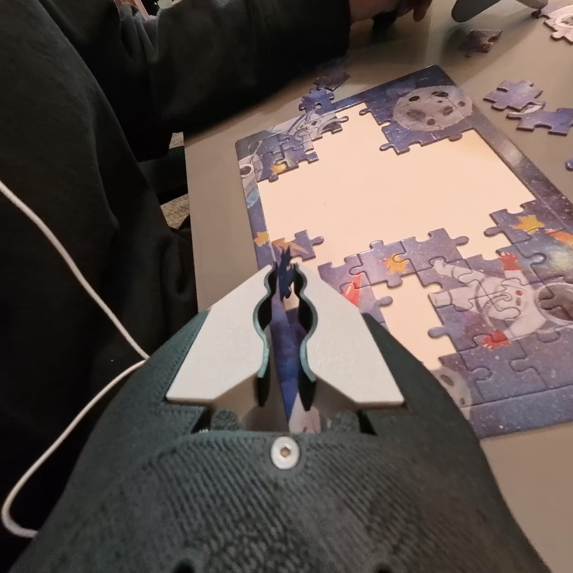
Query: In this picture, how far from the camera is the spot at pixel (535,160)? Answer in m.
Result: Its depth is about 0.177 metres.
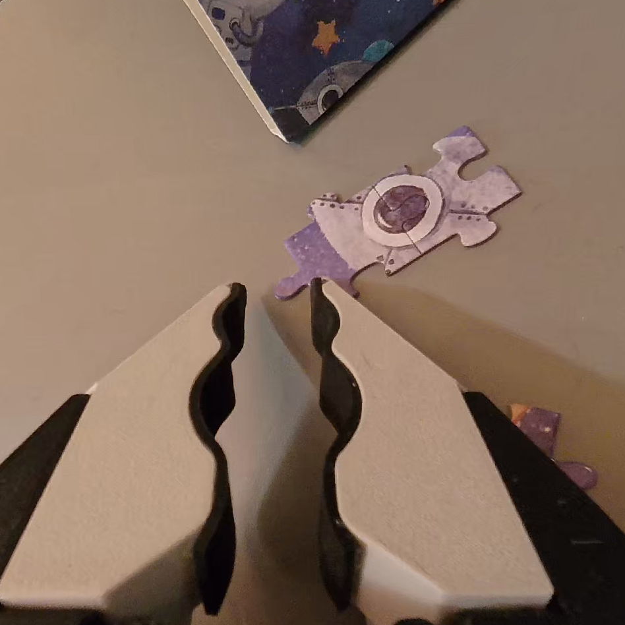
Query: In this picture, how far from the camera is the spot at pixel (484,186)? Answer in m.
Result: Its depth is about 0.155 metres.
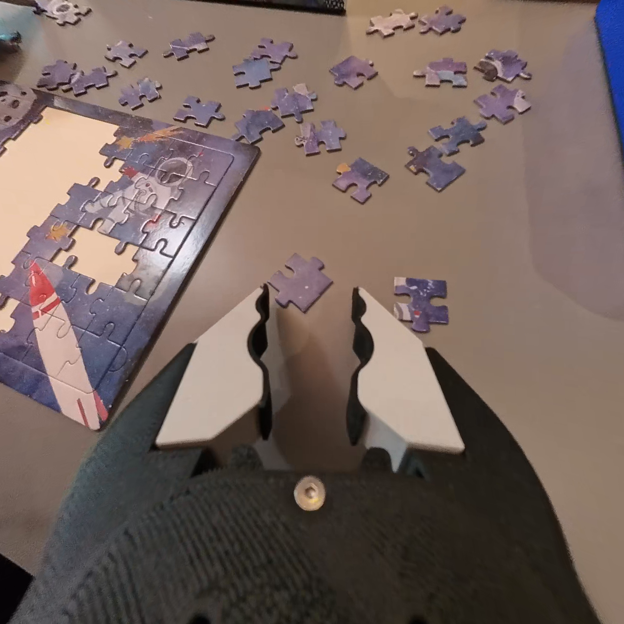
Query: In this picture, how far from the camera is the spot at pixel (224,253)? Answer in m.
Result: Its depth is about 0.178 metres.
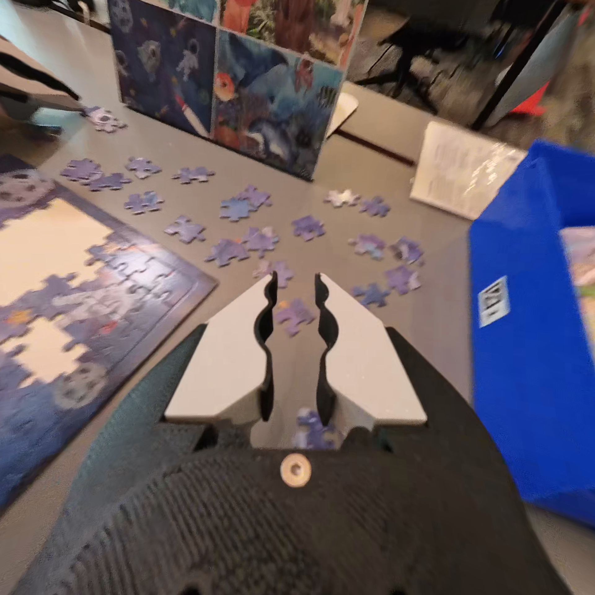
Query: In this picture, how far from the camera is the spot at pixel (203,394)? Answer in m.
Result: Its depth is about 0.068 metres.
